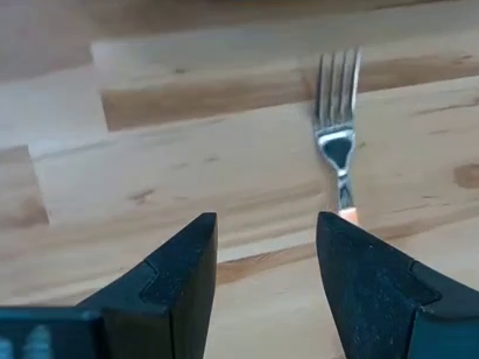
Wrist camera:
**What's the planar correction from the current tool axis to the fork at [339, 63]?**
Right: 1.8 in / up: 1.5 in

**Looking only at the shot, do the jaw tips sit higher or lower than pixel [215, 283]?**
Higher

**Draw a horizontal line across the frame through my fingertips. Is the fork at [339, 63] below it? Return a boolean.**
False

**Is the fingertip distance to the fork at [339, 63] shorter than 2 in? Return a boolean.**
False

